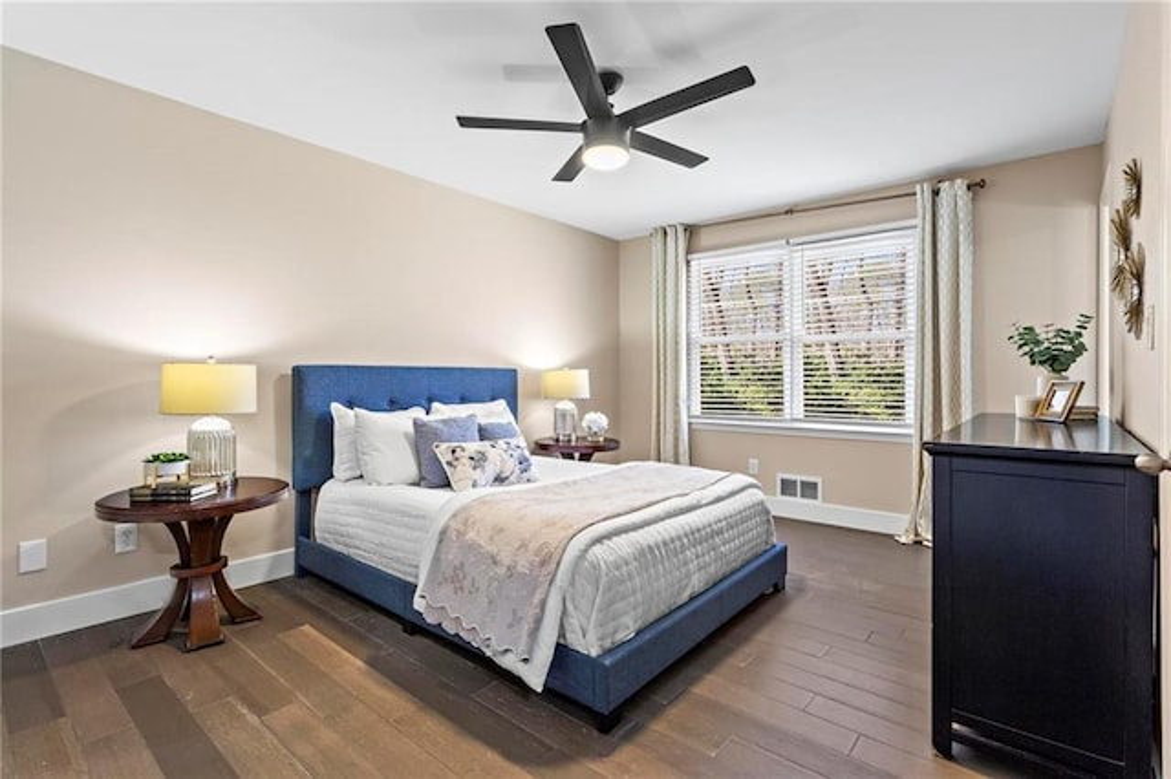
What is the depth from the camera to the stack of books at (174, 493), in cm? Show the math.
Edge pixels: (128, 494), (218, 490)
Actual size parallel to the image plane: about 38.2 cm
Apparent size = sqrt((218 - 128)^2 + (494 - 490)^2) = 90 px
Focal length: about 570 px
Distance from the camera = focal length * actual size / apparent size = 570 * 38.2 / 90 = 241.9 cm
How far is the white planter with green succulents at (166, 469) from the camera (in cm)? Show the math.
Edge pixels: (143, 469), (188, 469)
Actual size parallel to the image plane: about 19.8 cm
Apparent size = 188 - 143 = 45 px
Distance from the camera = focal length * actual size / apparent size = 570 * 19.8 / 45 = 250.8 cm
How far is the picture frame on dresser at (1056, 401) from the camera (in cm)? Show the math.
Edge pixels: (1067, 378), (1051, 422)
Actual size parallel to the image plane: about 20.6 cm
Apparent size = sqrt((1067 - 1051)^2 + (422 - 378)^2) = 47 px
Distance from the camera = focal length * actual size / apparent size = 570 * 20.6 / 47 = 249.8 cm
